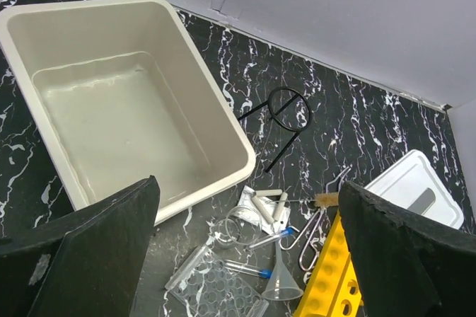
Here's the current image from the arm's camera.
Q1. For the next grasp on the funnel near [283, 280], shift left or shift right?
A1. right

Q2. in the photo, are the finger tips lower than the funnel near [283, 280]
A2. No

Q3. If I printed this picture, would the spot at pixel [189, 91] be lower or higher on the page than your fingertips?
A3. Higher

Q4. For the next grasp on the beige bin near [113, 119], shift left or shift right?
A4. left

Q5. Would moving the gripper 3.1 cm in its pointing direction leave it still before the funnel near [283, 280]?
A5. Yes

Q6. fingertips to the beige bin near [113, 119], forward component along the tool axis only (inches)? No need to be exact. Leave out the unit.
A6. 10

